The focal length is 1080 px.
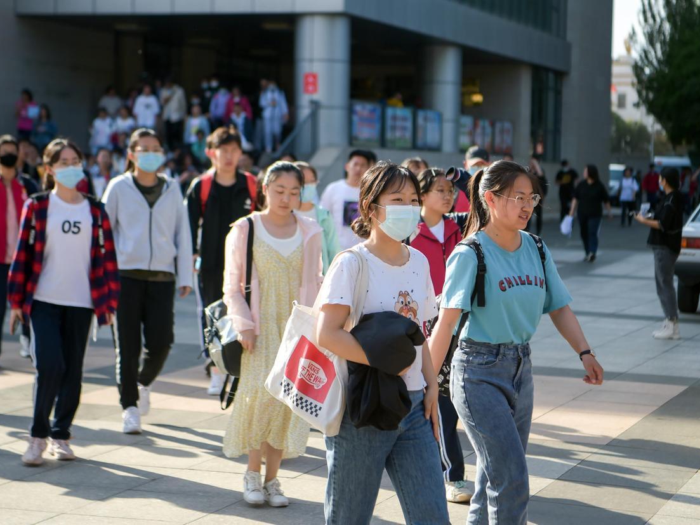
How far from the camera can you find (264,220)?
597 centimetres

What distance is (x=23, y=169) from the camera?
48.8ft

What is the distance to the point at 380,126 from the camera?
93.3 feet

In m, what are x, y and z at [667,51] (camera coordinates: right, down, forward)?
(14.20, -9.43, 48.69)

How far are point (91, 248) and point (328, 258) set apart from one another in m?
1.99

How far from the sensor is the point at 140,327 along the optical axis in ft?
24.7

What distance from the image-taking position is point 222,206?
838cm

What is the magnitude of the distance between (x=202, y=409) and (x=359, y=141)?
19.9m

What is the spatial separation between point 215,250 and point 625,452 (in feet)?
11.2

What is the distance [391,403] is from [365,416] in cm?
11

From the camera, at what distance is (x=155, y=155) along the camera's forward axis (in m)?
7.44

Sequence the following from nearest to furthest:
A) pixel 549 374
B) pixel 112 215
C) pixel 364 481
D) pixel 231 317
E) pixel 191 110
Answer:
pixel 364 481, pixel 231 317, pixel 112 215, pixel 549 374, pixel 191 110

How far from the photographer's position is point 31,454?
646 centimetres

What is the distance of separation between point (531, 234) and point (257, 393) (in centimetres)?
185

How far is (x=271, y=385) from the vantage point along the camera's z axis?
4.29 m

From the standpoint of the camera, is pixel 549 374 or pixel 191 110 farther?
pixel 191 110

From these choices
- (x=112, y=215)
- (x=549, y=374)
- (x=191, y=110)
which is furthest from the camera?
(x=191, y=110)

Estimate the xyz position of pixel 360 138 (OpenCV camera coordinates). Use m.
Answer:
(0.26, -3.16, 27.58)

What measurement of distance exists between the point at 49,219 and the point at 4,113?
70.2 feet

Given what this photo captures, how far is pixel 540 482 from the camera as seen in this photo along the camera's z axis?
619 cm

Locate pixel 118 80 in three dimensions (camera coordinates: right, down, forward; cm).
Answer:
(-684, -536, 3193)

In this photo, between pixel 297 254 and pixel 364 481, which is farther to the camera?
pixel 297 254

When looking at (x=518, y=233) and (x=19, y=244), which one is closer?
(x=518, y=233)
